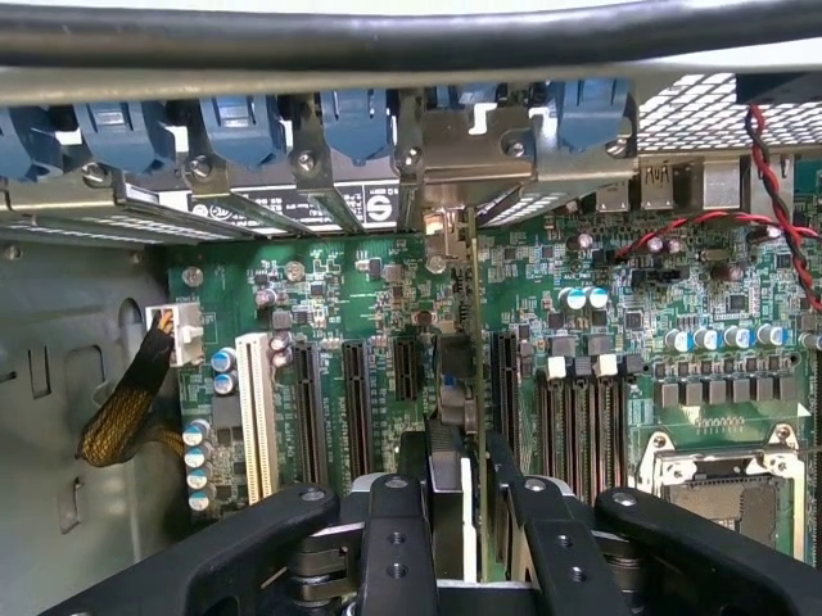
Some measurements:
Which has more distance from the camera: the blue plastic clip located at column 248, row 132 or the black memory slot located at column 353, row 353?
black memory slot
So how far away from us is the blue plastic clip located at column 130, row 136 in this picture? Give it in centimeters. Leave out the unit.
8.4
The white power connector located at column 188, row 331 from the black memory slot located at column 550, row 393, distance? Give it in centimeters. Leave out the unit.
14.6
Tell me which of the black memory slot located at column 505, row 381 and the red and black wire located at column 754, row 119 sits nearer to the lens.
red and black wire
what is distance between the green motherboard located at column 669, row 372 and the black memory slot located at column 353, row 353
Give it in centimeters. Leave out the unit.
13.5
